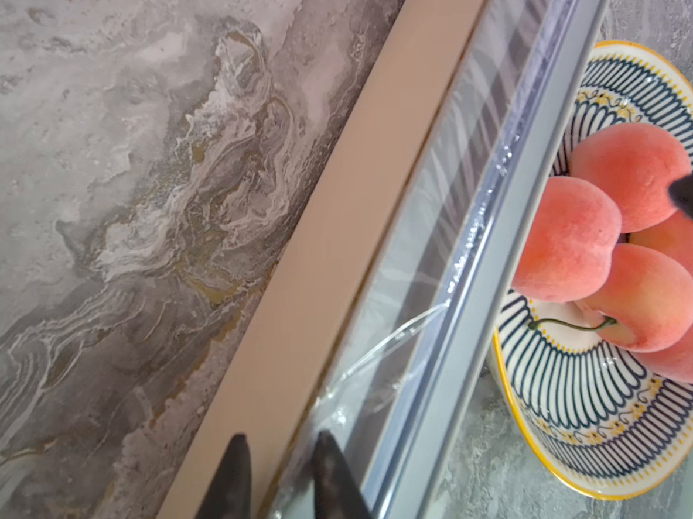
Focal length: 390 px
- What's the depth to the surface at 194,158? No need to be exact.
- Close to 14 cm.
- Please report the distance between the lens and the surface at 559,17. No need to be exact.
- That's 14 cm.
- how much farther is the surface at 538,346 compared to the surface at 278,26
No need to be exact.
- by 8 cm
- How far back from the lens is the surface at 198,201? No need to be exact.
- Estimated at 14 cm.
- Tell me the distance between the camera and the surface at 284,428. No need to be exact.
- Depth: 10 cm.
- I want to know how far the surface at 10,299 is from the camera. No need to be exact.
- Estimated at 11 cm.
